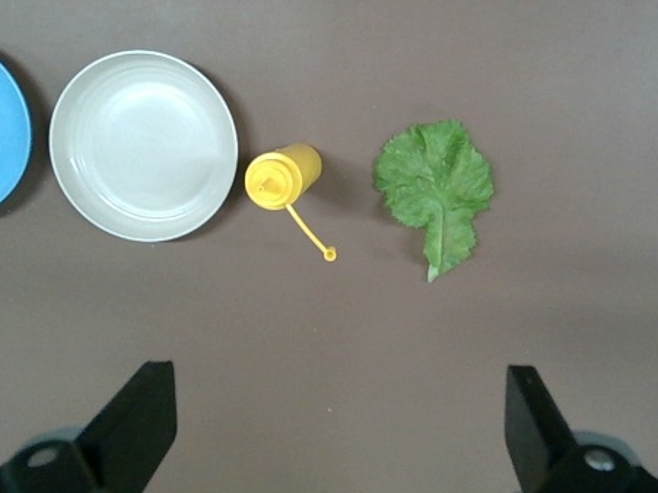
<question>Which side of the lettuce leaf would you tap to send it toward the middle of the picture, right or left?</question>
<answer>right</answer>
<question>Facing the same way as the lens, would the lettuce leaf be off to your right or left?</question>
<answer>right</answer>
